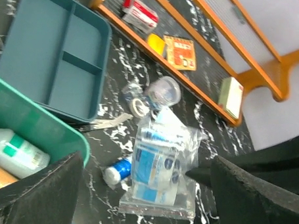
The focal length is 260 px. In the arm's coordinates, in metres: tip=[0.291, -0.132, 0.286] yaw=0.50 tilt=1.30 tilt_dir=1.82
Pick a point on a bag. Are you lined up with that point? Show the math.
Bag: pixel (162, 163)
Spot straight below the gripper: (9, 188)
Gap right in the image ≈ 0.098 m
Gap up in the image ≈ 0.021 m
Image right, in the arm's axes = (cos(yaw), sin(yaw)) = (cos(0.50), sin(0.50)) = (0.878, 0.479)
Image up, in the arm's axes = (-sin(yaw), cos(yaw)) = (-0.479, 0.878)
Move = gap right · image right + gap up · image up = 0.098 · (0.878, 0.479) + 0.021 · (-0.479, 0.878) = (0.076, 0.065) m
Goal = tip + move = (0.291, -0.132) + (0.076, 0.065) = (0.367, -0.067) m
Distance to move = √(0.076² + 0.065²) = 0.100 m
Lined up (within 0.02 m)? 0.100 ≥ 0.02, so no
